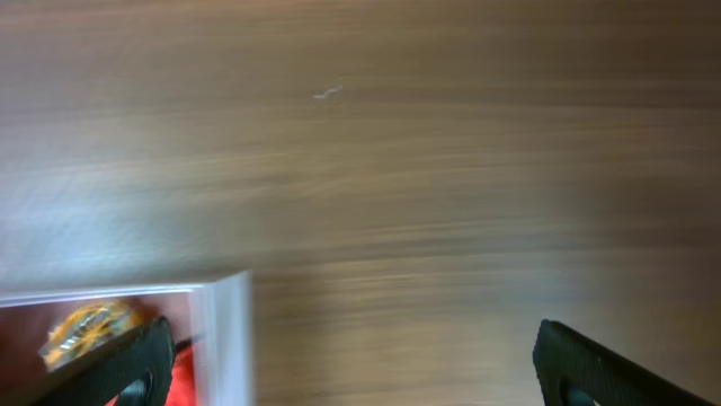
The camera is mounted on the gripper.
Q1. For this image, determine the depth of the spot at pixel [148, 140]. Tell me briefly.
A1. Maybe 29.3 centimetres.

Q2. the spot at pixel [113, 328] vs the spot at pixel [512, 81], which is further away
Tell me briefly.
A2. The spot at pixel [512, 81] is the more distant one.

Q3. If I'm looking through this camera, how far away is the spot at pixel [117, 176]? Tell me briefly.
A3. It's roughly 28.8 centimetres from the lens.

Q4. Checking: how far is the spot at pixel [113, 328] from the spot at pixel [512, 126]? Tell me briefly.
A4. approx 35.9 centimetres

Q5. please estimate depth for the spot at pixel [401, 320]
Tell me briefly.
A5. Depth: 29.0 centimetres.

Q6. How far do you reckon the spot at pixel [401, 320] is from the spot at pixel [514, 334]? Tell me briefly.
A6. Around 9.3 centimetres.

